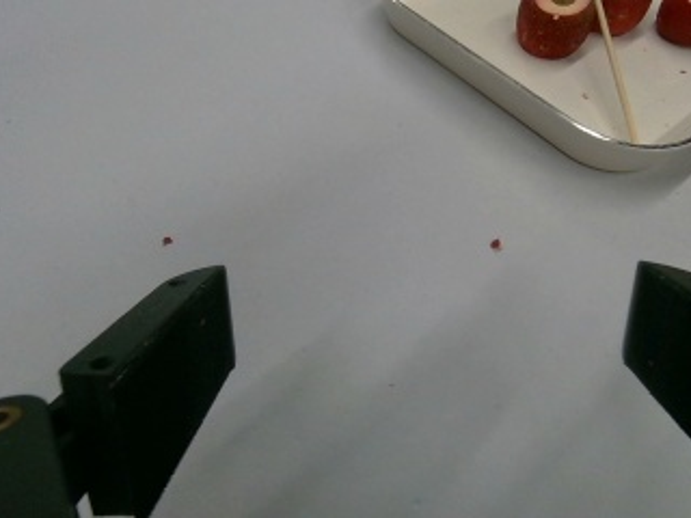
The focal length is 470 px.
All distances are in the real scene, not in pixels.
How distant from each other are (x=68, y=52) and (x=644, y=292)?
22.5cm

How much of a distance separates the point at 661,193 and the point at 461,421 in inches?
4.31

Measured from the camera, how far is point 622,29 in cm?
19.1

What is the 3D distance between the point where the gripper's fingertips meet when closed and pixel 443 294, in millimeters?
26

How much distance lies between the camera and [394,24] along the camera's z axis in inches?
7.76

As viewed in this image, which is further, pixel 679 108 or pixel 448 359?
pixel 679 108

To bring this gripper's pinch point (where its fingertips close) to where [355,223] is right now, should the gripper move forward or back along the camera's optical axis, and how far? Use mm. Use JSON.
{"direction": "forward", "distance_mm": 38}

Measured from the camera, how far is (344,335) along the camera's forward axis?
13.0 cm

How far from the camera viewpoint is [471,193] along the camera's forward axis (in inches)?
6.14

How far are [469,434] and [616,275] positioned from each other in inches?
2.71

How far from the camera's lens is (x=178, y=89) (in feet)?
0.61

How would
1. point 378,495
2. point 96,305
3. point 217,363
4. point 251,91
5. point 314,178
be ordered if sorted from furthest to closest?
point 251,91 > point 314,178 > point 96,305 > point 378,495 > point 217,363

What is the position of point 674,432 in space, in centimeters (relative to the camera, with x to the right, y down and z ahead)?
(8.4, 4.4, 11.3)

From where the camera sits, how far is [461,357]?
4.95 inches

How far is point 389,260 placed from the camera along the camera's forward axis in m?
0.14

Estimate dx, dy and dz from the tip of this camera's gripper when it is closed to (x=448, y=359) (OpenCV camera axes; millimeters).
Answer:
(10, 20, 13)

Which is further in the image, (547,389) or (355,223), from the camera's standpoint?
(355,223)

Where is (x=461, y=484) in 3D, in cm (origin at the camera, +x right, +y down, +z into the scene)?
(2.8, 5.4, 10.9)

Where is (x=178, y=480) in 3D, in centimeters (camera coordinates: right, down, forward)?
(-3.9, 5.2, 11.2)

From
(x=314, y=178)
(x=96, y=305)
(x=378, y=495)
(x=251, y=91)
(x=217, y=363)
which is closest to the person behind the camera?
(x=217, y=363)

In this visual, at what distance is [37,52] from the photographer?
201 mm

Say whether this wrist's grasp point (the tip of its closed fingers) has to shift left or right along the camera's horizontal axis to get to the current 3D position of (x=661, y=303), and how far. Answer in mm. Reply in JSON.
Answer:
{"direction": "right", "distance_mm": 38}

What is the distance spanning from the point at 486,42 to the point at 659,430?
0.16 metres

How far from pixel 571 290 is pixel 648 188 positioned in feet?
0.18

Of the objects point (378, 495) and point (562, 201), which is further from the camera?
point (562, 201)

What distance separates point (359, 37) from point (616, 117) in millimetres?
111

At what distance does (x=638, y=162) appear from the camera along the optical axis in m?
0.15
